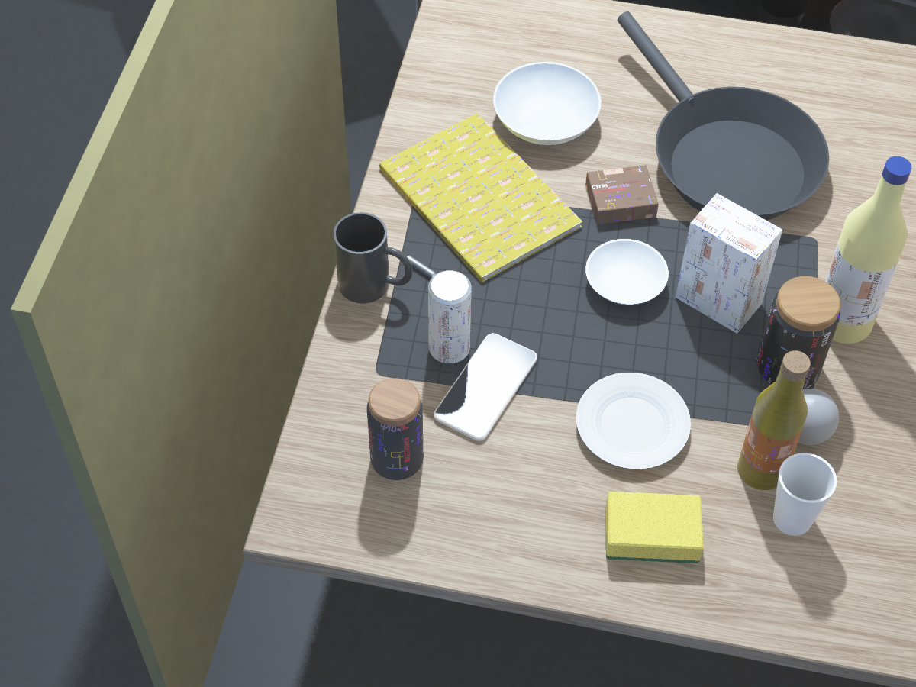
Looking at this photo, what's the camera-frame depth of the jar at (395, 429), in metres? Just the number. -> 1.8
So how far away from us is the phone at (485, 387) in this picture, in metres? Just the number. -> 2.0
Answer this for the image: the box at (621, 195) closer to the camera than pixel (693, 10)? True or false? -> true
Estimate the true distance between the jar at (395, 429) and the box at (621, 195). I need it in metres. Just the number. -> 0.5
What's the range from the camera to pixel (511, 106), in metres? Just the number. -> 2.2
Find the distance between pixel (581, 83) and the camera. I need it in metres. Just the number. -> 2.2
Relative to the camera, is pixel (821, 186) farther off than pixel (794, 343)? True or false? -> true
